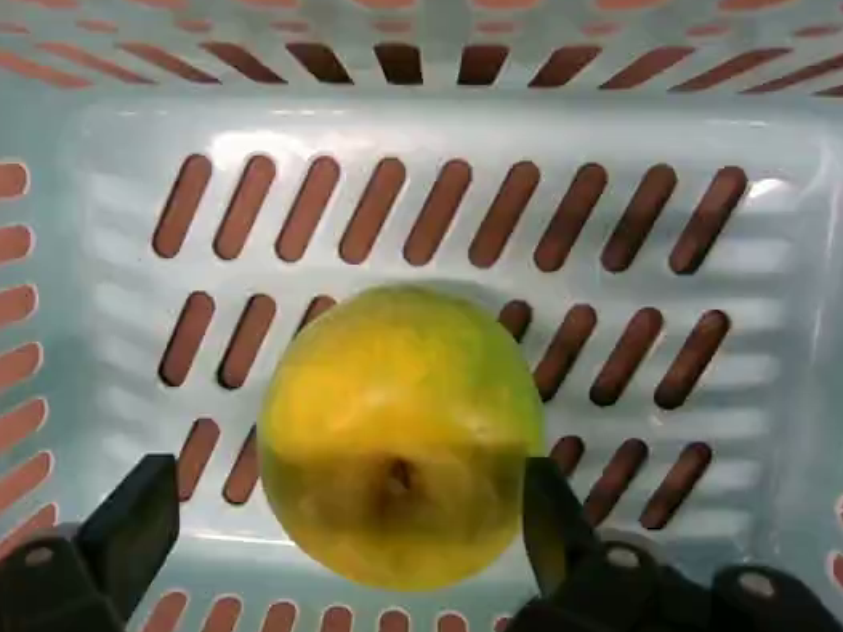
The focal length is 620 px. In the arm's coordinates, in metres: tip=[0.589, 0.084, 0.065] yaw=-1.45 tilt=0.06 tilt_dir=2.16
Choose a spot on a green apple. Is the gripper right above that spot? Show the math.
Green apple: pixel (401, 437)
Spot straight below the gripper: (354, 468)
Offset right in the image: about 0.012 m
Offset up in the image: about 0.011 m
Image right, in the arm's axes = (cos(yaw), sin(yaw)) = (cos(-1.45), sin(-1.45)) = (0.121, -0.993)
Image up, in the arm's axes = (-sin(yaw), cos(yaw)) = (0.993, 0.121)
Move = offset right * image right + offset up * image up = 0.012 * (0.121, -0.993) + 0.011 * (0.993, 0.121) = (0.012, -0.011) m
Target = tip + move = (0.589, 0.084) + (0.012, -0.011) = (0.601, 0.073) m
Length of the move = sqrt(0.012^2 + (-0.011)^2) = 0.016 m
Lined up (within 0.02 m)? 0.016 < 0.02, so yes
